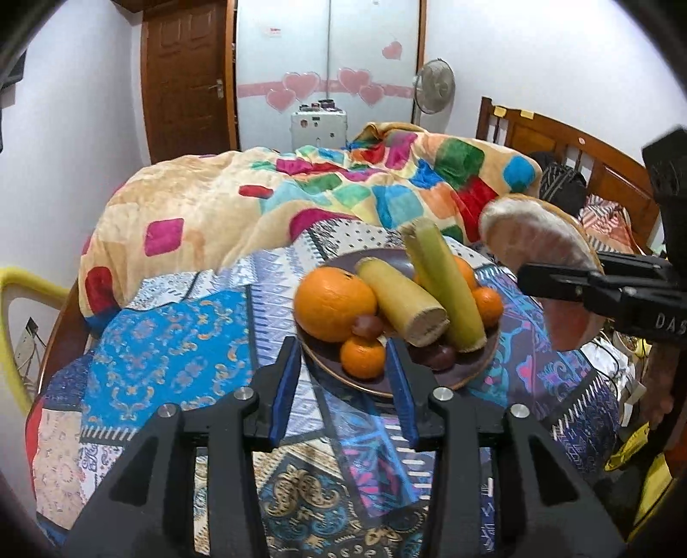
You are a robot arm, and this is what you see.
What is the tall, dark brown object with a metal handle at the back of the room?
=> It is a wooden door.
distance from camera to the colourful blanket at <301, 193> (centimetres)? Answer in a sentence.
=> That's 50.9 centimetres.
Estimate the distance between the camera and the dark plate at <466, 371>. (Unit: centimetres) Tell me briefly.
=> Depth: 17.9 centimetres.
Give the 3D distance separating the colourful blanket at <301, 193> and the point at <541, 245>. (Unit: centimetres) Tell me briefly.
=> ~46.6 centimetres
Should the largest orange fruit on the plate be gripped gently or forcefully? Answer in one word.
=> Gently
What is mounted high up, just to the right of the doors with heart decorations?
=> A fan
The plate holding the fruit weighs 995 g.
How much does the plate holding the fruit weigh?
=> The plate holding the fruit weighs 995 g.
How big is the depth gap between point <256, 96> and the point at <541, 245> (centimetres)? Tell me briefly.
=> By about 138.1 centimetres.
